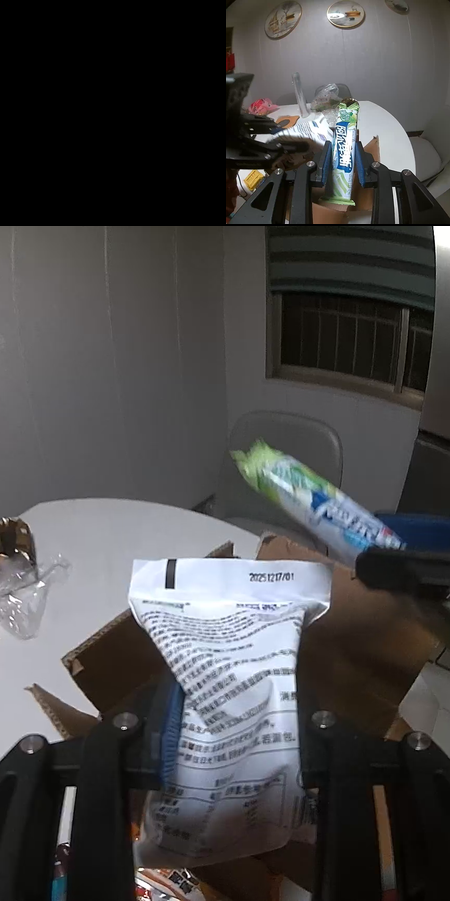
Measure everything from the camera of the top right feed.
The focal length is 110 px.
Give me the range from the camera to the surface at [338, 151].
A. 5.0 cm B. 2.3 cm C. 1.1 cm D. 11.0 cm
D. 11.0 cm

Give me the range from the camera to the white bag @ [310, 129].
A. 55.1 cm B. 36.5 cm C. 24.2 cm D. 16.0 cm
D. 16.0 cm

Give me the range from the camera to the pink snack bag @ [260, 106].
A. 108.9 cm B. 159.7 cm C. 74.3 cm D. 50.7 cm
C. 74.3 cm

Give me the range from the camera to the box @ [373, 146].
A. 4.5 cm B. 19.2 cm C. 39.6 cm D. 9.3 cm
B. 19.2 cm

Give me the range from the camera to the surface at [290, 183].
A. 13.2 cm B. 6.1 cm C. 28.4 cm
B. 6.1 cm

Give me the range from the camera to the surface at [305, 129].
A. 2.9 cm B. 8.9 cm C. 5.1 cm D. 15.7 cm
D. 15.7 cm

